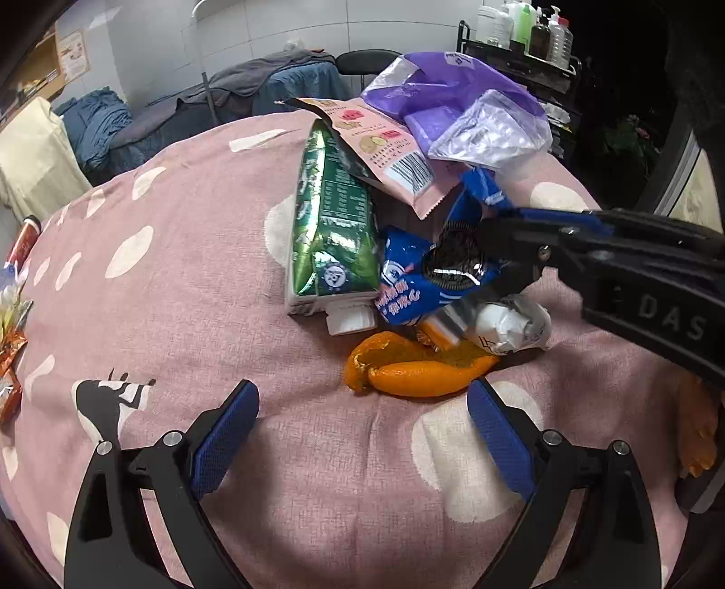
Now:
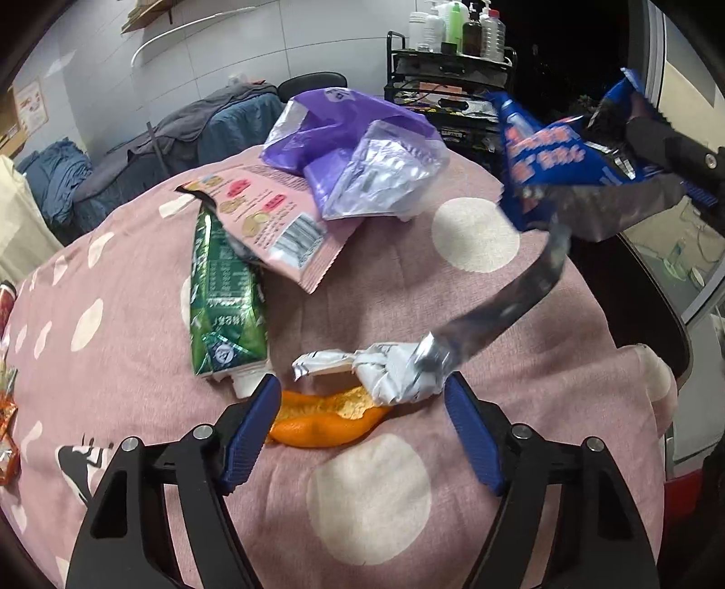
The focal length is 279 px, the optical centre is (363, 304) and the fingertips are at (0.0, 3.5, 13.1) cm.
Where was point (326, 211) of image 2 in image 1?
[433, 151]
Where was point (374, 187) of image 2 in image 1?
[483, 142]
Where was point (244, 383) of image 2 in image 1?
[343, 316]
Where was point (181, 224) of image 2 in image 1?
[261, 157]
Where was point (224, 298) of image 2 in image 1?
[340, 219]
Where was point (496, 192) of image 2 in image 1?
[579, 188]
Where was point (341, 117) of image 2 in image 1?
[454, 80]
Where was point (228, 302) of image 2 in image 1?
[344, 223]
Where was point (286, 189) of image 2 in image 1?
[396, 128]
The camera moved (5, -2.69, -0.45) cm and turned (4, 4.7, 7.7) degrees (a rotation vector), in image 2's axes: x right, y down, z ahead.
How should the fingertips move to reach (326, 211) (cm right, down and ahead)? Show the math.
Match in image 1: (433, 151)
Lens distortion: too large to triangulate
Estimated depth ≈ 14.8 cm
Right of the camera ≈ -2.1 cm
Down from the camera ≈ -5.2 cm
Offset = (right, down, depth) − fingertips = (-2.1, -5.2, 14.8) − (0.0, 3.5, 13.1) = (-2.1, -8.7, 1.7) cm
Between the fingers? no
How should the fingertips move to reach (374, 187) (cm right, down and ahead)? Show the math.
Match in image 1: (483, 142)
Lens distortion: too large to triangulate
Estimated depth ≈ 13.9 cm
Right of the camera ≈ 0.6 cm
Down from the camera ≈ -6.2 cm
Offset = (right, down, depth) − fingertips = (0.6, -6.2, 13.9) − (0.0, 3.5, 13.1) = (0.6, -9.7, 0.8) cm
Between the fingers? no
